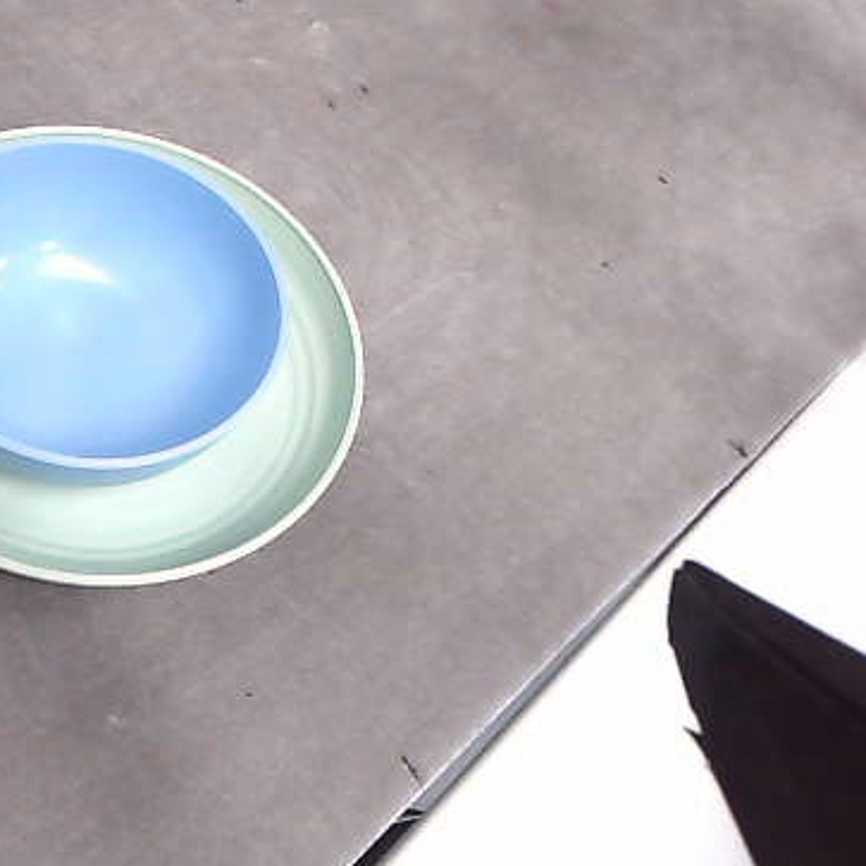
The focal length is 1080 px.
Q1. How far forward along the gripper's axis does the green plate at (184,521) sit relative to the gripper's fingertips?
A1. It's 233mm.

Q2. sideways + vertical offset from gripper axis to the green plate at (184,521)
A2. Shift 33mm left and 126mm down.

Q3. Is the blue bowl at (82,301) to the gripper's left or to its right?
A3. Left, as far as I can tell.

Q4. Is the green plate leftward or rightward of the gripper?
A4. Left, that's it.

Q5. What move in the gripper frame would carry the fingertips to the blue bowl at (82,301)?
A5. It's 77mm left, 65mm down and 300mm forward.

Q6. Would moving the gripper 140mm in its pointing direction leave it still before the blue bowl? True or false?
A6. true

